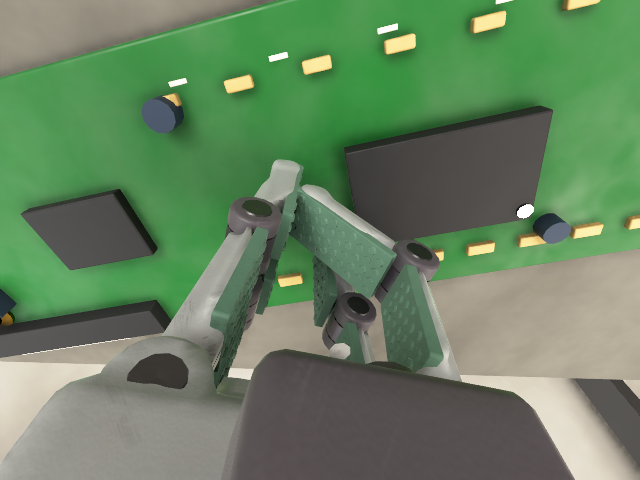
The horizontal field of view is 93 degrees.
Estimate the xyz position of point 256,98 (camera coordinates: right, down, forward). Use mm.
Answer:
(-28, -63, 134)

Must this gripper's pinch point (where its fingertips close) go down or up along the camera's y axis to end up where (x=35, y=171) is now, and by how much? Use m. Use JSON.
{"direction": "up", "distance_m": 0.033}

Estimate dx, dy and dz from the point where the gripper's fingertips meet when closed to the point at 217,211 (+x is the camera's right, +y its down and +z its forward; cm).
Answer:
(-5.1, -1.4, 3.0)

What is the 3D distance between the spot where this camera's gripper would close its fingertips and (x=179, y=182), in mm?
76

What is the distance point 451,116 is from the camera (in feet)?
0.456

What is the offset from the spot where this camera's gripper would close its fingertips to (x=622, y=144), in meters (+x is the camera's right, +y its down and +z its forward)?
(0.152, -0.045, 0.011)

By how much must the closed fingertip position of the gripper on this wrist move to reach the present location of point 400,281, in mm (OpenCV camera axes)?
(30, 14, -43)

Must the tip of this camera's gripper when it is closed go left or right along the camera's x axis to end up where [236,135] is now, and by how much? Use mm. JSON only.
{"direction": "left", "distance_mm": 34}

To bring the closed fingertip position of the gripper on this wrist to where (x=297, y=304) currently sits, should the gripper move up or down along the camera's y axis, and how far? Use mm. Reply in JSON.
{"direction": "down", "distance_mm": 48}

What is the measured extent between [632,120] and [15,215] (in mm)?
317

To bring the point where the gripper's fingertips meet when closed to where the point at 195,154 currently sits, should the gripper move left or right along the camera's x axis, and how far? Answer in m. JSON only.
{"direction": "left", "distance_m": 0.055}

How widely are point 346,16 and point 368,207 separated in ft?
0.264

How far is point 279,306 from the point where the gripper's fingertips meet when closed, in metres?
0.100

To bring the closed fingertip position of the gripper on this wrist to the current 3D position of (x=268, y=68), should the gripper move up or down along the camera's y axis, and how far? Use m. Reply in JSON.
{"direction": "up", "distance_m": 0.071}

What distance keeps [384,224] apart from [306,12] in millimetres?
99

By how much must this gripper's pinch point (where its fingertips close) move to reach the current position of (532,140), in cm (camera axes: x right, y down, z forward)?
(10.1, -4.3, -0.1)

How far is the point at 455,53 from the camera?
0.125 metres

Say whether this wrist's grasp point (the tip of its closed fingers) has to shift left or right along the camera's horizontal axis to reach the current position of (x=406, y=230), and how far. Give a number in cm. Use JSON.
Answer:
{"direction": "right", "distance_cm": 5.2}

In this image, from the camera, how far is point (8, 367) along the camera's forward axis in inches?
44.41

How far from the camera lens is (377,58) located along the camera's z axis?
0.126 meters
